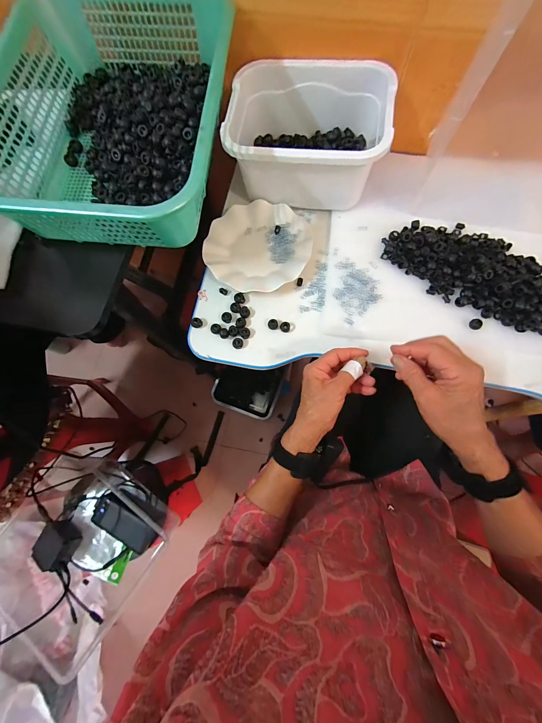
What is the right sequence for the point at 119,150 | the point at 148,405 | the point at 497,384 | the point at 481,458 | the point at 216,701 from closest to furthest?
the point at 216,701 → the point at 481,458 → the point at 119,150 → the point at 497,384 → the point at 148,405

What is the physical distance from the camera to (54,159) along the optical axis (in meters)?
0.406

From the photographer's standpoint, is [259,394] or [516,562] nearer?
[516,562]

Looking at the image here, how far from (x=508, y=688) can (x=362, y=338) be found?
0.368 metres

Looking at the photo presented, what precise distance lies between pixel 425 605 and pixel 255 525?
189mm

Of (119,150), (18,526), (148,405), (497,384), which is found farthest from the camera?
(148,405)

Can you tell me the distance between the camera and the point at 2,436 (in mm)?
536

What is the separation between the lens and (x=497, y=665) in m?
0.185

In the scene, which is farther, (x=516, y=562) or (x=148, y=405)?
(x=148, y=405)

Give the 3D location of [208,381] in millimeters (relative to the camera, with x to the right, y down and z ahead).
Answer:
(-244, 77, 1027)

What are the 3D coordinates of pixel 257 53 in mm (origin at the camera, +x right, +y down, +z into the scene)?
(-22, -505, 434)

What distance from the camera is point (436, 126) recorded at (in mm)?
476

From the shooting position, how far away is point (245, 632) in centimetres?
18.9

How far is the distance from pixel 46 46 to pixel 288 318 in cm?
54.1

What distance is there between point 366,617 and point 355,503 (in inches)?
6.07

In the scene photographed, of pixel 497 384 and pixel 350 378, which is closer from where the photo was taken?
pixel 350 378

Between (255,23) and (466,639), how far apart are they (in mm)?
789

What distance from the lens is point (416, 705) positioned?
15.6cm

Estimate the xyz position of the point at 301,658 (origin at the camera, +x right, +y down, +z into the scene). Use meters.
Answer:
(0.021, 0.205, 0.182)

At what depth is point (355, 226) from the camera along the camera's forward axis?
0.481 metres

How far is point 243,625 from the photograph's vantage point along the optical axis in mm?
193

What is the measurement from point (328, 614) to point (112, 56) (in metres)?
0.806

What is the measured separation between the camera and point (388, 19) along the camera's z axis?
394mm
